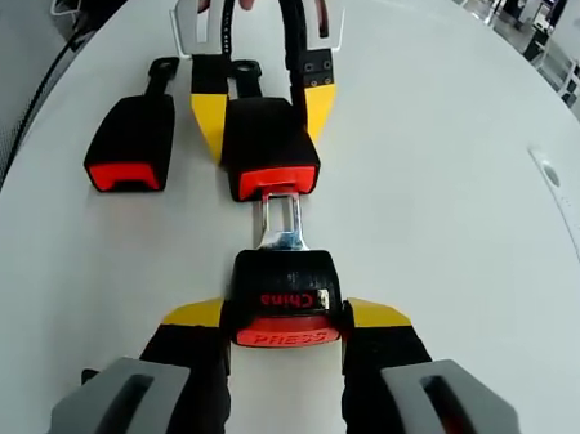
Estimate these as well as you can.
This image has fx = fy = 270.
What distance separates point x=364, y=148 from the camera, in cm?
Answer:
20.0 cm
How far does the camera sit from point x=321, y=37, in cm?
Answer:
13.1 cm
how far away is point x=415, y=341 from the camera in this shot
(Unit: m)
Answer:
0.077 m
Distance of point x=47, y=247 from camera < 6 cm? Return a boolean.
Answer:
false
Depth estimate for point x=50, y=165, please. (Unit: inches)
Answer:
5.8 in
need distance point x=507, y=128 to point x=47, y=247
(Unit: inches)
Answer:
19.1 in
